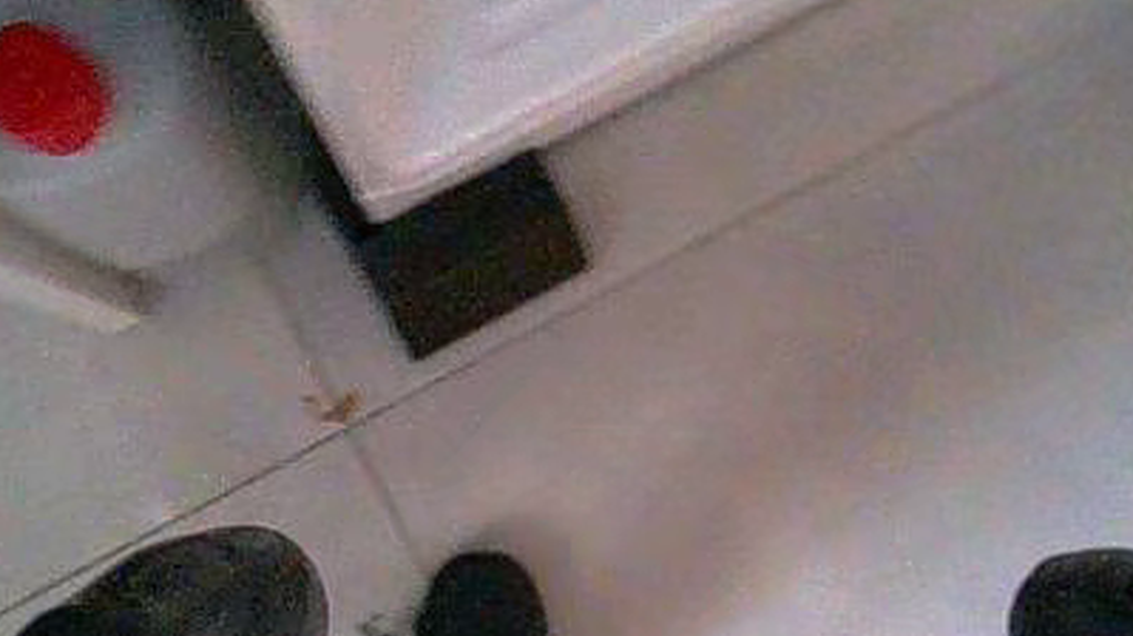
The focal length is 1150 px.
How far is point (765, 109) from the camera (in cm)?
62.7
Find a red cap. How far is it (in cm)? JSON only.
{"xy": [49, 78], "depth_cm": 37.8}
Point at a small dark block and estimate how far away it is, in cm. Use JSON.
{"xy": [475, 245], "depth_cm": 58.1}
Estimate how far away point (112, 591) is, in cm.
8.0
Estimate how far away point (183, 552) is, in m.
0.092
